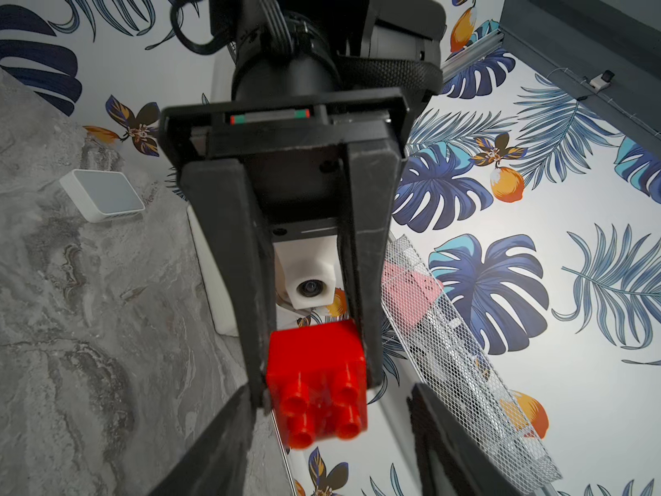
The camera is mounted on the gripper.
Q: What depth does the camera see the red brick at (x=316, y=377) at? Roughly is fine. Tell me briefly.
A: Around 4 inches.
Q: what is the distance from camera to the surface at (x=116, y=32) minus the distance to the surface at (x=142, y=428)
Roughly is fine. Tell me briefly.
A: by 5 inches
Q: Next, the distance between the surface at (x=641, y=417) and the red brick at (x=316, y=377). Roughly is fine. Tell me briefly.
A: Straight line: 27 inches.
